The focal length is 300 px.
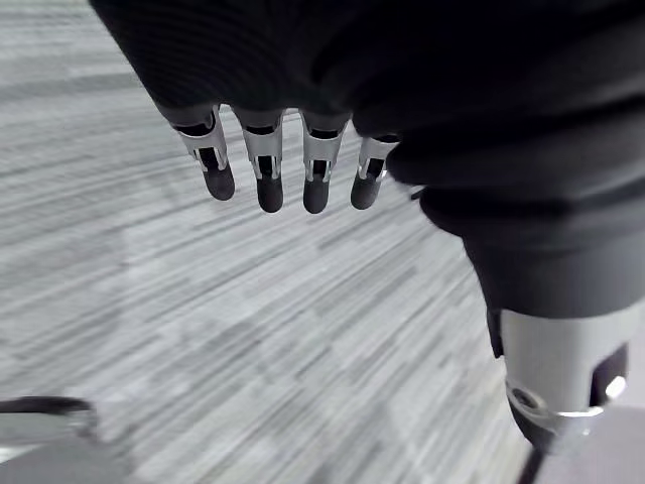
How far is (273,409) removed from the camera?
59.5 cm

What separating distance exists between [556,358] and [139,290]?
58.3 cm

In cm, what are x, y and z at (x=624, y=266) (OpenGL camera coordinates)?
(8.1, -0.4, -8.4)

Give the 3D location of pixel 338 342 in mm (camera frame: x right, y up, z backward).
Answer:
(17, -212, -711)

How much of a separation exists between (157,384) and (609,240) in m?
0.60

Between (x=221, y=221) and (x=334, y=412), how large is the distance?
1.560 ft

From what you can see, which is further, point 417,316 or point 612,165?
point 417,316

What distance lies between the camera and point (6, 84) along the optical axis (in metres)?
0.49

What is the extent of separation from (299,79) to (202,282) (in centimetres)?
57.9

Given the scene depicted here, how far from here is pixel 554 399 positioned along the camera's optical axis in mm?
121

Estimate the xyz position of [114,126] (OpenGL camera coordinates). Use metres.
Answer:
(-0.401, 0.232, -0.567)

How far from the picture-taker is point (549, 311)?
10.1cm

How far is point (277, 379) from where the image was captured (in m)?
0.61

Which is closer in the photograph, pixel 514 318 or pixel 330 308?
pixel 514 318

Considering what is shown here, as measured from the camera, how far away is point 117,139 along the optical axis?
1.850 ft

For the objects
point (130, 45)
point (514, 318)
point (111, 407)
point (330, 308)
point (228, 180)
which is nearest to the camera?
point (130, 45)

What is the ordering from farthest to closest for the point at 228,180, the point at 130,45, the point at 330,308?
the point at 330,308 > the point at 228,180 > the point at 130,45

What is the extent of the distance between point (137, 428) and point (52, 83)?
60.4cm

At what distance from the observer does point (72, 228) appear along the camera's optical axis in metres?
0.50

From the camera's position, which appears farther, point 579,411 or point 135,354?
point 135,354

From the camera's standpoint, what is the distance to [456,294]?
0.98m

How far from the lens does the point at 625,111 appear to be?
6.1cm

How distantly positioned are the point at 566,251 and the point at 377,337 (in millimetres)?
729
